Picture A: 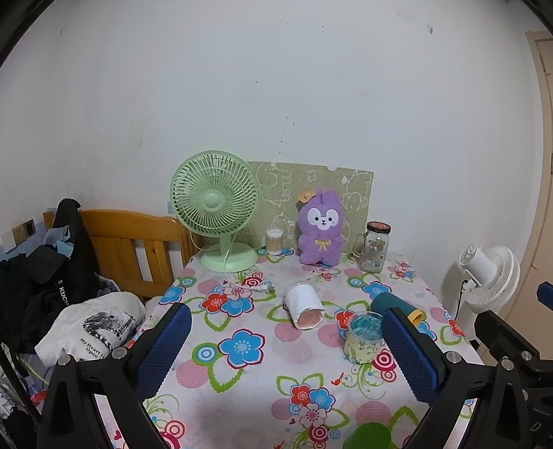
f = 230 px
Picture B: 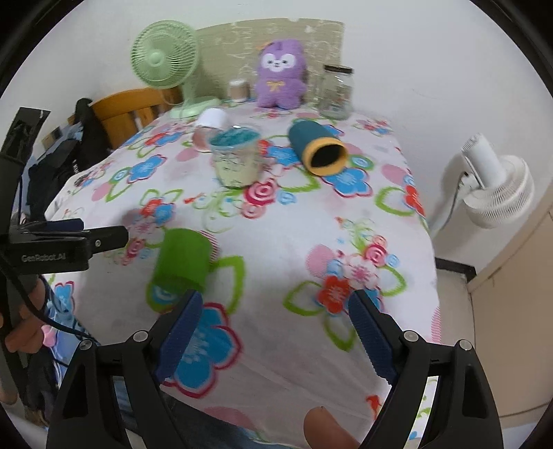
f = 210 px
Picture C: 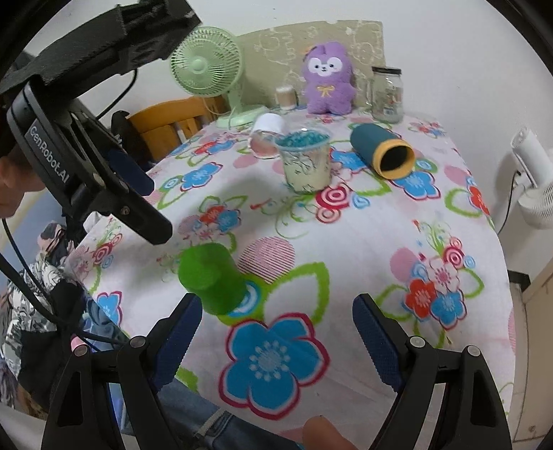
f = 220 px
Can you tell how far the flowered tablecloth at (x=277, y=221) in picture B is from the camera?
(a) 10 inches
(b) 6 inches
(a) 10 inches
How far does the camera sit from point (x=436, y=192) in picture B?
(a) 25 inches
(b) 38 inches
(a) 25 inches
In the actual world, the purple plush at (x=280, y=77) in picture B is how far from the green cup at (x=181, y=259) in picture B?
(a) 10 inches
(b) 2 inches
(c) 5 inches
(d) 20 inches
(d) 20 inches
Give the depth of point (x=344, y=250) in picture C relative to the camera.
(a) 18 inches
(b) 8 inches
(b) 8 inches
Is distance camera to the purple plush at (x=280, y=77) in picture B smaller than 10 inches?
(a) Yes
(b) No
(b) No
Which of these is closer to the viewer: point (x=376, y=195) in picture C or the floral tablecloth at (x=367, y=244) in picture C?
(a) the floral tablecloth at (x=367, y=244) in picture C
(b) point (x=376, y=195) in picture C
(a) the floral tablecloth at (x=367, y=244) in picture C
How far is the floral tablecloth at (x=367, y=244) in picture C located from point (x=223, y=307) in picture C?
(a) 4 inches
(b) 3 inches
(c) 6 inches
(c) 6 inches
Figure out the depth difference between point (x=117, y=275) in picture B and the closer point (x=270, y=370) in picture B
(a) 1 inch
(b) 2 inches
(b) 2 inches
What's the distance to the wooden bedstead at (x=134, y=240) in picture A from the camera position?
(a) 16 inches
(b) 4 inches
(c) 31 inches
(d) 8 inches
(c) 31 inches
